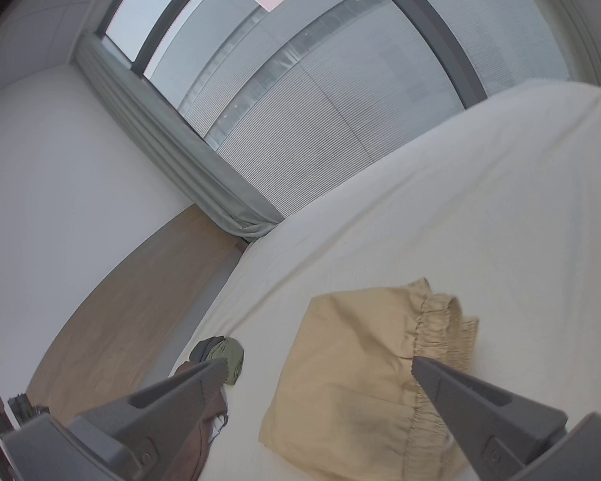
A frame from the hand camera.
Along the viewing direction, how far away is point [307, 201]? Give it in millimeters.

Roughly 1236 mm.

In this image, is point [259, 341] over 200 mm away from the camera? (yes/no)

Yes.

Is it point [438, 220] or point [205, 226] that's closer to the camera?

Point [438, 220].

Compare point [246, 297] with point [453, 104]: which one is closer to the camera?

Point [246, 297].

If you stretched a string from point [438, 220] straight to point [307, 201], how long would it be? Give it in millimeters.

Roughly 975 mm.

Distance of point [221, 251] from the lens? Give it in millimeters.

Roughly 1198 mm.

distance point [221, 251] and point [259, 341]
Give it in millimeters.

Roughly 893 mm.

